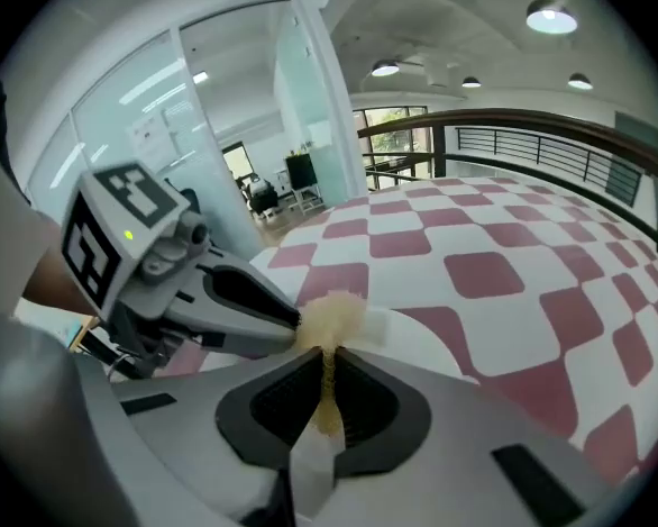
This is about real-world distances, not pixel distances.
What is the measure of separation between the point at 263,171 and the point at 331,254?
4067mm

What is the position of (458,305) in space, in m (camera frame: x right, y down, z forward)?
(0.123, 0.040, 0.135)

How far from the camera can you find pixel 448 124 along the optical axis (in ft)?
1.955

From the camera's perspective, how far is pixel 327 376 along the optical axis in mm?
100

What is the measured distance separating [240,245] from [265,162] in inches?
117.26

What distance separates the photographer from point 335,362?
0.098 m

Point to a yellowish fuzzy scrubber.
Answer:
[332, 314]

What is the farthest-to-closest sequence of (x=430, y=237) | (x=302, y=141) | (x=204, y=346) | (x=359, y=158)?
(x=302, y=141), (x=359, y=158), (x=430, y=237), (x=204, y=346)

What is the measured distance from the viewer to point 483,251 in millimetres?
172

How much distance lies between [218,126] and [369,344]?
4.443 m

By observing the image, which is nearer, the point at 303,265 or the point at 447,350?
the point at 447,350

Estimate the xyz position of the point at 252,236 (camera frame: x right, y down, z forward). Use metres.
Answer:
(-0.644, -0.225, 1.338)

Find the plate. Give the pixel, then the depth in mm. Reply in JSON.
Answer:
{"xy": [420, 336], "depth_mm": 119}

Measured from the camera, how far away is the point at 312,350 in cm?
10.0

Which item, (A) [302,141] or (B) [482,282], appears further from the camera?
(A) [302,141]

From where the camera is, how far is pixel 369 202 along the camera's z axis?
387 millimetres

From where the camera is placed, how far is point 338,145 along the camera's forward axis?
4.021 feet

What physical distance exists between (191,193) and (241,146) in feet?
10.506

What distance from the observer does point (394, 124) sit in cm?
90.0
